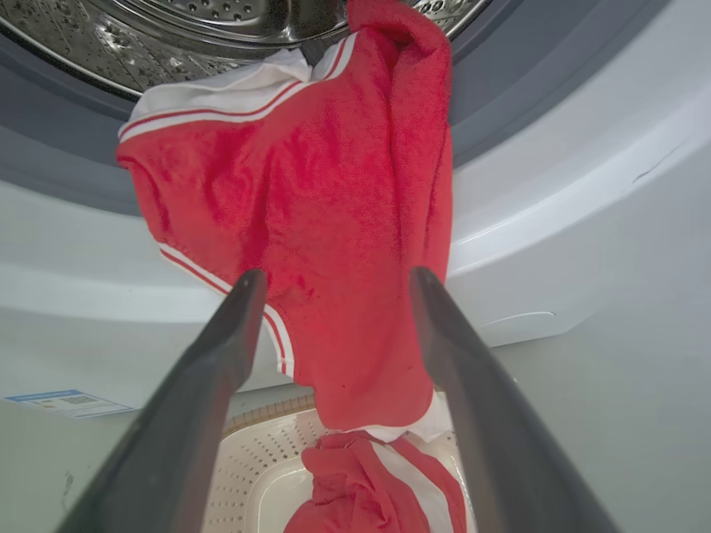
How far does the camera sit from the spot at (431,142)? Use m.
0.177 metres.
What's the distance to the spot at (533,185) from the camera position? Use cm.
22.8 centimetres.
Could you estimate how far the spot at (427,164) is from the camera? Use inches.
7.0 inches.
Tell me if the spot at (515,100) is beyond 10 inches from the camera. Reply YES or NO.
NO.
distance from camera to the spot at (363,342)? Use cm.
23.0 centimetres.
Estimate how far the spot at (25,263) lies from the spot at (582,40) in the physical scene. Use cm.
31.9 centimetres.
